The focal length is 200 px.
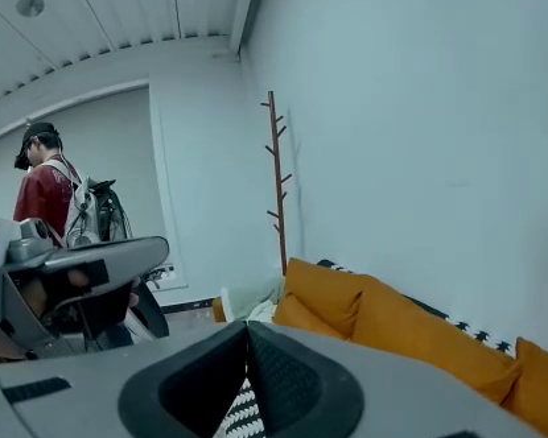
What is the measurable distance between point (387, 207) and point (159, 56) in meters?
2.520

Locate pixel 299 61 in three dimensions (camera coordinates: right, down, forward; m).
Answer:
(0.174, -0.932, 1.010)

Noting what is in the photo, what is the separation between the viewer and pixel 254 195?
1.979 m

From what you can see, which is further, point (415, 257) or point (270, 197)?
point (270, 197)

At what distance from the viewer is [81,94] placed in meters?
1.361

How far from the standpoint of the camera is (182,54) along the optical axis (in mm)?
1648

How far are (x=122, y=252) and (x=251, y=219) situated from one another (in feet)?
6.098

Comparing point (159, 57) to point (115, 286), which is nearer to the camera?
point (115, 286)

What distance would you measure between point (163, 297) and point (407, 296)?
2.070m

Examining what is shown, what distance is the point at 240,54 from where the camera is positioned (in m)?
1.810

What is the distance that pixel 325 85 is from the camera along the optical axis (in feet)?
2.852

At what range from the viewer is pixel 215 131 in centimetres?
182.8

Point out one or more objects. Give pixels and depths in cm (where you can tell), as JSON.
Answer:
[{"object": "bare coat stand", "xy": [279, 177], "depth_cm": 122.6}, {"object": "striped cover", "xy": [238, 424]}]

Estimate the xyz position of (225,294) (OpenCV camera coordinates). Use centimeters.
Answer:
(-25.8, 41.3, 101.4)

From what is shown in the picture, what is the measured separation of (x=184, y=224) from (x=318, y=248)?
1291 mm

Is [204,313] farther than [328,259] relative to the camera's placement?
Yes

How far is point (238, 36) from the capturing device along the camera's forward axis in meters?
1.571

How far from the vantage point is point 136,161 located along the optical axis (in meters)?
1.752
